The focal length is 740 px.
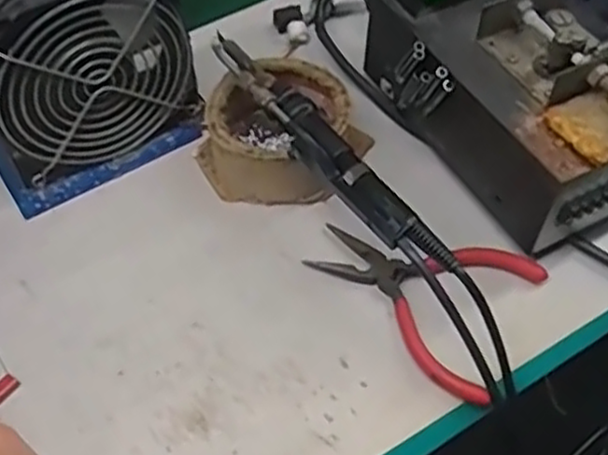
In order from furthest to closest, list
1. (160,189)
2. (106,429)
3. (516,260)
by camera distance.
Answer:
1. (160,189)
2. (516,260)
3. (106,429)

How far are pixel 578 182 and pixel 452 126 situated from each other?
3.15 inches

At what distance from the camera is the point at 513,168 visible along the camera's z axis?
397mm

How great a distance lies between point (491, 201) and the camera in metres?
0.425

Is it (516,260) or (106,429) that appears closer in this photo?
(106,429)

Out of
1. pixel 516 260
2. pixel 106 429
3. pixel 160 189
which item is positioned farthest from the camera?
pixel 160 189

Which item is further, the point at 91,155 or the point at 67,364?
the point at 91,155

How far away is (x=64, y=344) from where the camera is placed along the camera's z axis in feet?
1.295

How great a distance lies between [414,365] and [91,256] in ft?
0.625

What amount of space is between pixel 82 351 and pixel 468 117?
0.244 metres

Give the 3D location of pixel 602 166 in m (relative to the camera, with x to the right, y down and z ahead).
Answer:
(0.150, -0.031, 0.373)

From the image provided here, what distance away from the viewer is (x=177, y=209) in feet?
1.441

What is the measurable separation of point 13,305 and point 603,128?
324 millimetres

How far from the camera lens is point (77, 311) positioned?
40.3 centimetres

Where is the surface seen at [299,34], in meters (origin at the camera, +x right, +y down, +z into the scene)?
(-0.003, -0.137, 0.525)

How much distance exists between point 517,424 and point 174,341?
0.323 meters

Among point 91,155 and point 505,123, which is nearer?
point 505,123

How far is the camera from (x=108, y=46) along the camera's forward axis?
403 millimetres

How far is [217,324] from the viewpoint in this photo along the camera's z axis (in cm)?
39.7

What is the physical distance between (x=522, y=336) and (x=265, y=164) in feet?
0.551

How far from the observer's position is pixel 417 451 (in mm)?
364

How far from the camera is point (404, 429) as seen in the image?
1.200ft

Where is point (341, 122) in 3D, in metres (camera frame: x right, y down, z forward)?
(0.022, -0.061, 0.432)
